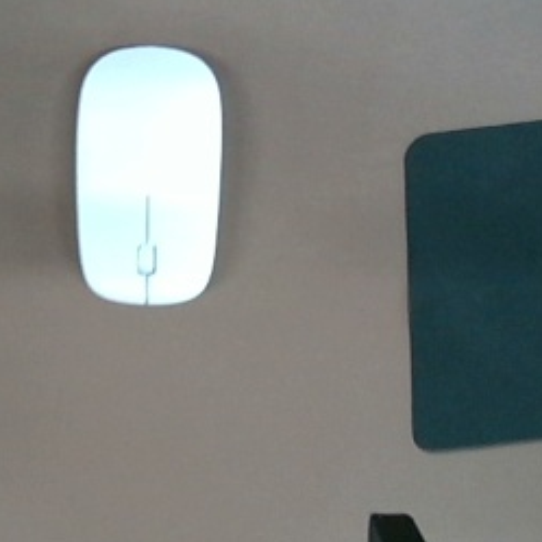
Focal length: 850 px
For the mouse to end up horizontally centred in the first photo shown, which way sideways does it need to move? Right.
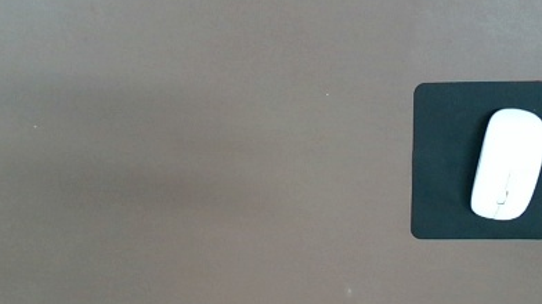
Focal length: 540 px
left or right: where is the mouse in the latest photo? Right.
